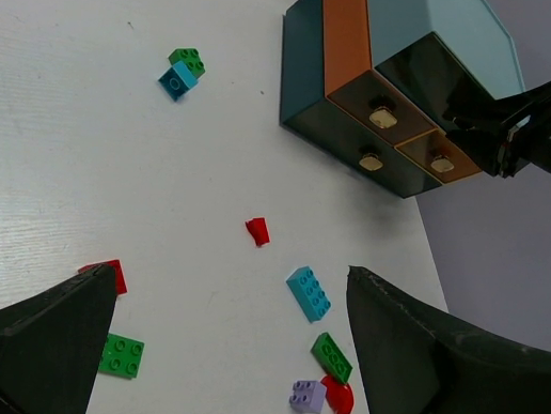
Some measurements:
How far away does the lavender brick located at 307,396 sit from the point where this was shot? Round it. 18 in from the camera.
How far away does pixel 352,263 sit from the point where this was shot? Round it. 26 in from the camera.
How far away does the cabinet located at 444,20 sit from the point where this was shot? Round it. 21 in from the camera.
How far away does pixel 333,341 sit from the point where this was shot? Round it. 22 in from the camera.
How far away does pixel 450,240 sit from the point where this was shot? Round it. 35 in from the camera.
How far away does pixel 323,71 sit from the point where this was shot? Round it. 23 in from the camera.
